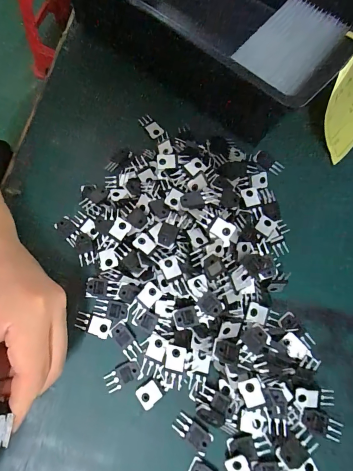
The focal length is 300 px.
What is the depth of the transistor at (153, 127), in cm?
33.1
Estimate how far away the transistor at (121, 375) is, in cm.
24.7
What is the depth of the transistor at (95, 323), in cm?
26.0
